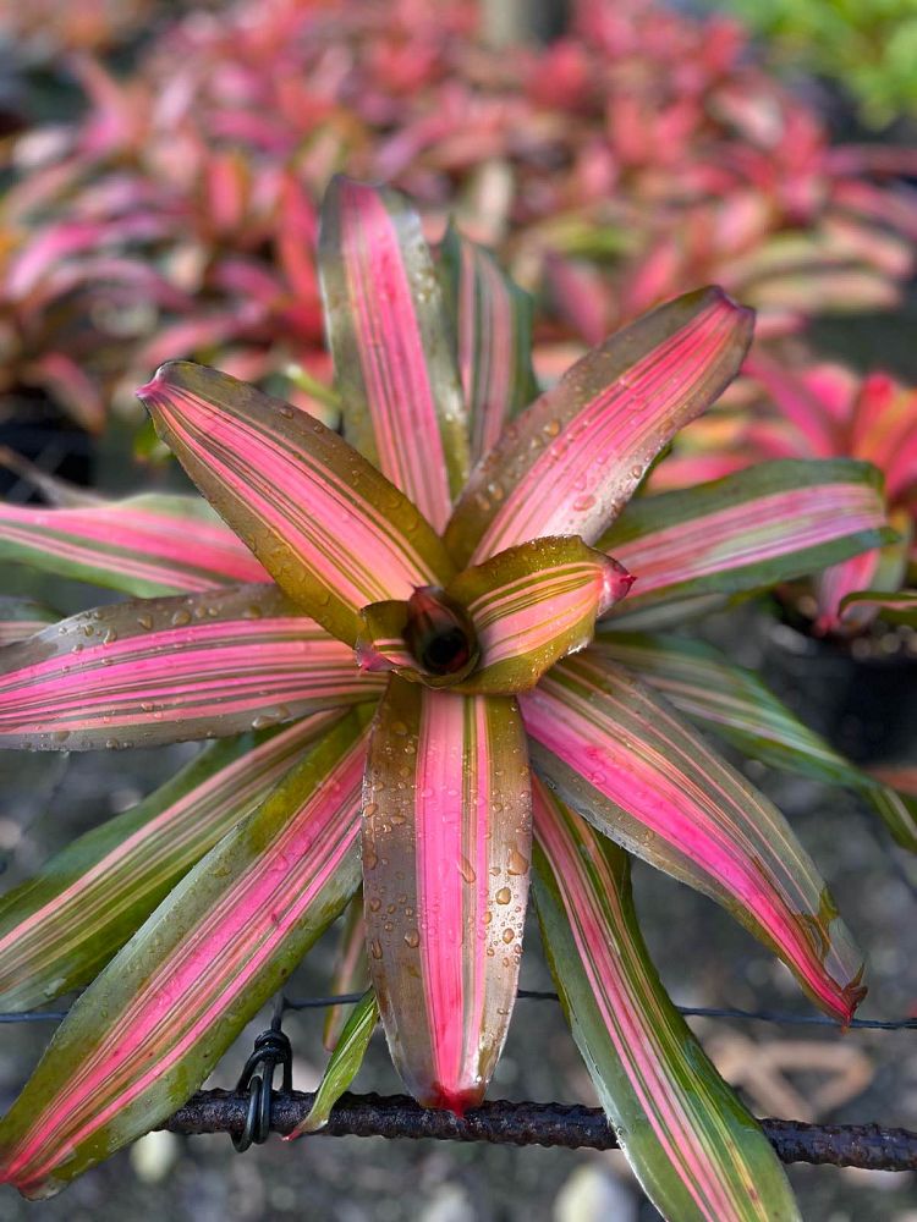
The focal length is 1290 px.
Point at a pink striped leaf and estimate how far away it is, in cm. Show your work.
Location: (444, 881)
Opposite edges: (444, 694), (444, 1105)
Span in pixels = 1105 - 694 = 411 px
Actual span ~ 11.5 cm
Depth = focal length * actual span / span in pixels = 1290 * 11.5 / 411 = 36.1 cm
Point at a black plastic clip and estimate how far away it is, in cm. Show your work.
Location: (263, 1085)
Opposite edges: (242, 1152), (279, 1024)
Span in pixels = sqrt((279 - 242)**2 + (1152 - 1024)**2) = 133 px
Actual span ~ 4.0 cm
Depth = focal length * actual span / span in pixels = 1290 * 4.0 / 133 = 38.8 cm
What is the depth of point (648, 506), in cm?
44.9
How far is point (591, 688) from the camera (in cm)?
40.6
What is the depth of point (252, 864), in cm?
38.4
